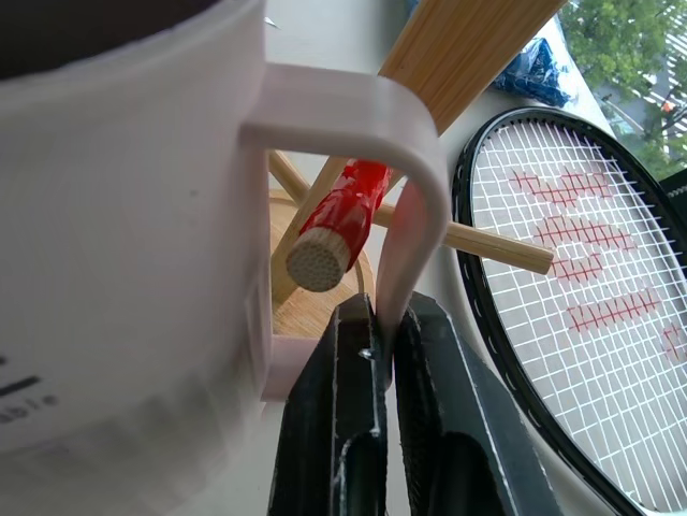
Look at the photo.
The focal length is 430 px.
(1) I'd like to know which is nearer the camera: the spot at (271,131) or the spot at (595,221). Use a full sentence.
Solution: Comparing how far the spot at (271,131) and the spot at (595,221) are from the camera, the nearer is the spot at (271,131).
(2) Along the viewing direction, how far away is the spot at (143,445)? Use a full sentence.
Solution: Along the camera's viewing axis, the spot at (143,445) is 88 mm out.
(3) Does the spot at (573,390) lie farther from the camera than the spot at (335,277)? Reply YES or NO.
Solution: YES
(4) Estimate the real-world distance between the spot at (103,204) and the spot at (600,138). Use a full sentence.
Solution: A string stretched from the spot at (103,204) to the spot at (600,138) would measure 422 mm.
